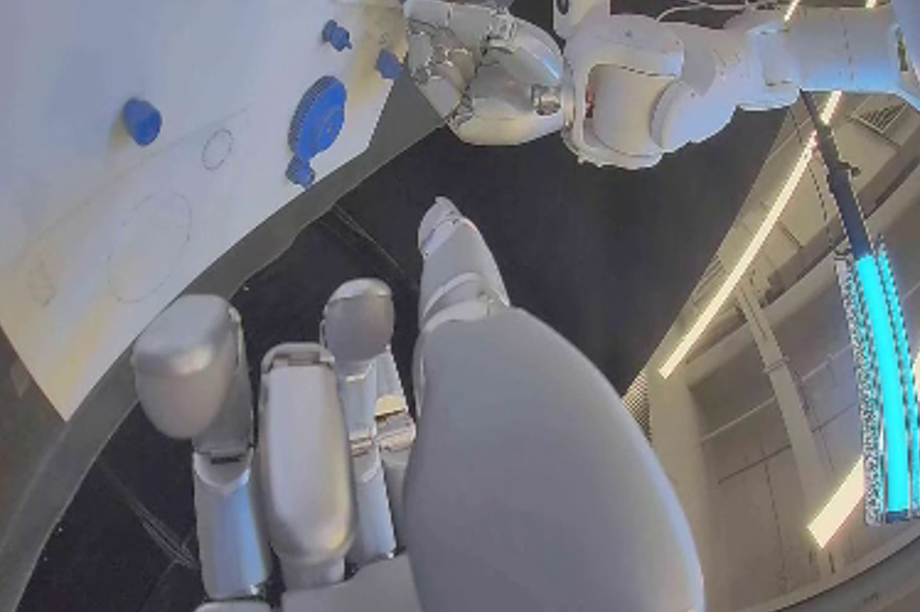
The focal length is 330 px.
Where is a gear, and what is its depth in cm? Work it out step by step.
Position in the image: (318, 124)
Opposite edges: (289, 177), (338, 79)
Size in pixels = √((338 − 289)² + (177 − 79)²) = 110 px
Actual size ≈ 7.8 cm
Depth = focal length × actual size ÷ size in pixels = 330 × 7.8 ÷ 110 = 23.4 cm
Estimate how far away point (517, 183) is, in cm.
100.1
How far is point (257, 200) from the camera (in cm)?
23.3
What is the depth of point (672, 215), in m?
1.013
